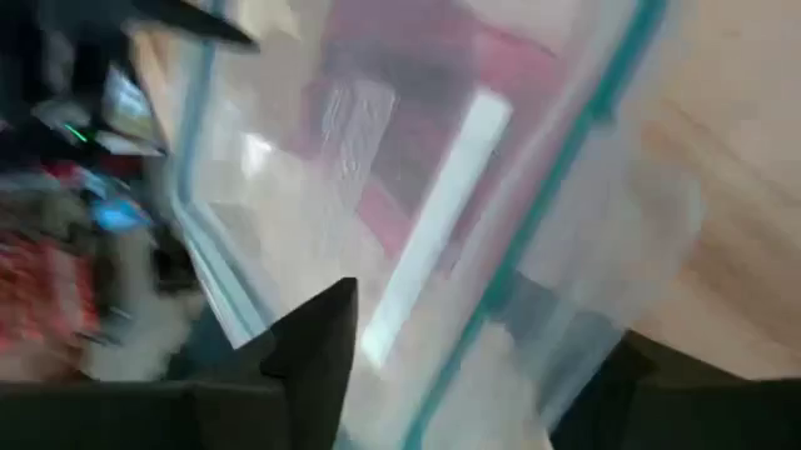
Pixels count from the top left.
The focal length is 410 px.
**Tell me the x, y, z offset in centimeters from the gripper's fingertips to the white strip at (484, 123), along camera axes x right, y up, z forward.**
(2.8, 6.4, 6.9)

